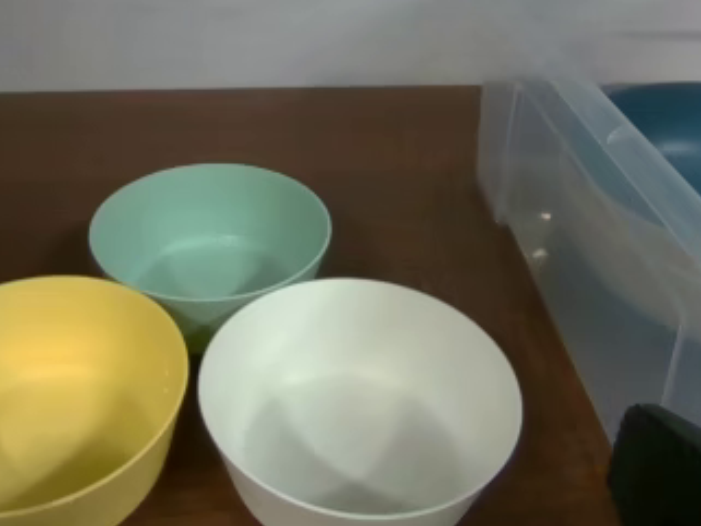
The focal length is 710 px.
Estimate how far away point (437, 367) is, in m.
0.306
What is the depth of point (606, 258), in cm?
28.9
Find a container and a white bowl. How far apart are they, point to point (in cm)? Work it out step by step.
Container: pixel (673, 284), depth: about 22.8 cm
White bowl: pixel (361, 413), depth: about 30.9 cm
Offset across the image: about 11.3 cm
Depth offset = 30.9 - 22.8 = 8.1 cm
Straight-line distance = sqrt(offset across the image^2 + depth offset^2) = sqrt(11.3^2 + 8.1^2) = 13.9 cm
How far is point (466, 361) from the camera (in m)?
0.294
